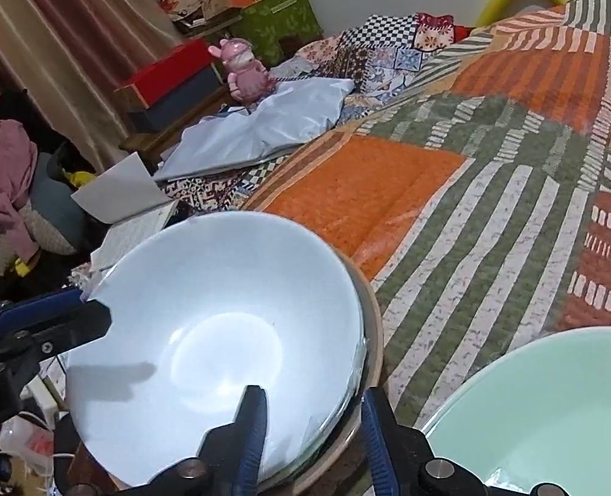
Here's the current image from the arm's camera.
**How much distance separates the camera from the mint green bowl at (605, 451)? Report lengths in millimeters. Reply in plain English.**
It's roughly 99 millimeters from the lens.

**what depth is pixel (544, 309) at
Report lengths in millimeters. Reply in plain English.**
Looks like 158 millimeters.

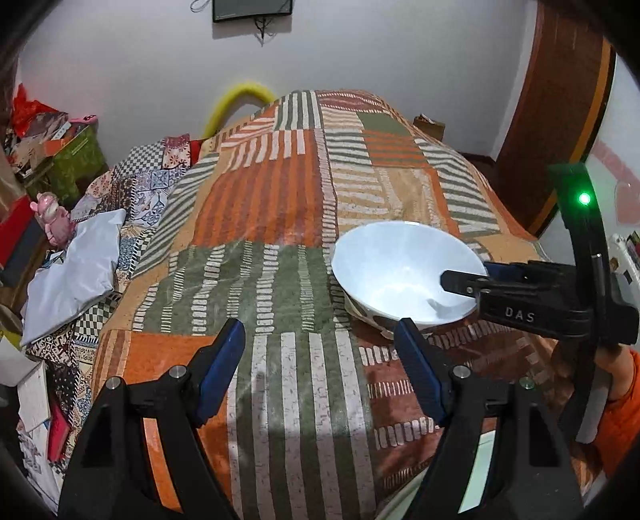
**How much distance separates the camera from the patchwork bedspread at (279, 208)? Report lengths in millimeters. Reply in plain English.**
It's roughly 303 millimeters from the lens.

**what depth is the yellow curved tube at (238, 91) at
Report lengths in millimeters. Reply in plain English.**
Looks like 1075 millimeters.

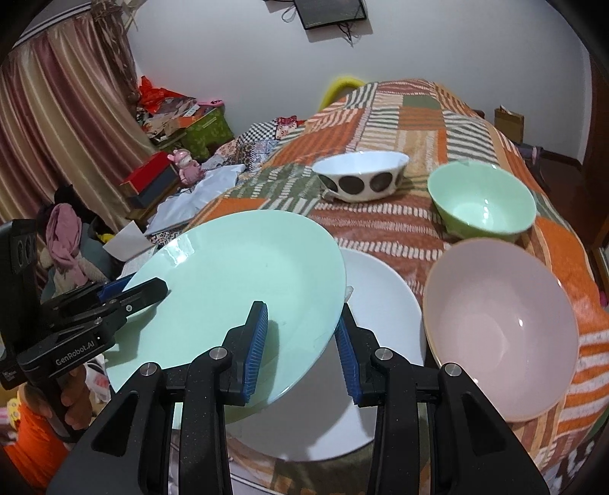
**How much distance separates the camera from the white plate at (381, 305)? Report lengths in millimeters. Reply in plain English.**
It's roughly 183 millimeters from the lens.

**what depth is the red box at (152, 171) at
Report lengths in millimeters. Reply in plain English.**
Looks like 996 millimeters.

